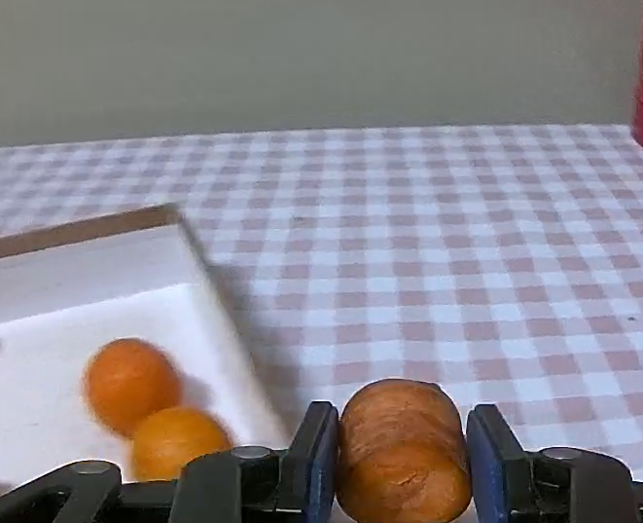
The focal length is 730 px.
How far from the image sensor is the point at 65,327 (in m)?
0.340

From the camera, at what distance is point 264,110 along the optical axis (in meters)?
0.622

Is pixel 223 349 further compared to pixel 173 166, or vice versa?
pixel 173 166

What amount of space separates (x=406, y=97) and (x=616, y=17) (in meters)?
0.196

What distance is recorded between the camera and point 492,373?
298 mm

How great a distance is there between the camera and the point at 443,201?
453 mm

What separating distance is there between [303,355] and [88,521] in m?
0.236

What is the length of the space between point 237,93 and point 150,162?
0.116 metres

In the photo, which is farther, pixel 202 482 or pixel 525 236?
pixel 525 236

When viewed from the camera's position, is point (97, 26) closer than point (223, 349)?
No

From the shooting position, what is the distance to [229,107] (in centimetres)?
62.2

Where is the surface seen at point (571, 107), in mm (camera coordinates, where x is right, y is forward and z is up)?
(217, 600, 135)

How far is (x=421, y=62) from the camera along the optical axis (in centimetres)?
59.2

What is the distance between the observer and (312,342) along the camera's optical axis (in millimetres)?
327

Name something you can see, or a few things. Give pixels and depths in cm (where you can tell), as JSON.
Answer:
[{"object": "checked tablecloth", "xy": [552, 255], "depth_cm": 38.1}, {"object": "white tray", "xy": [201, 255]}]

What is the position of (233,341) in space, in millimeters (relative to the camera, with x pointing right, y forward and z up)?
(-32, 259, -29)

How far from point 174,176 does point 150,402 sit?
0.284 metres

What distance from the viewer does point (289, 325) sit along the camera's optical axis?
341mm
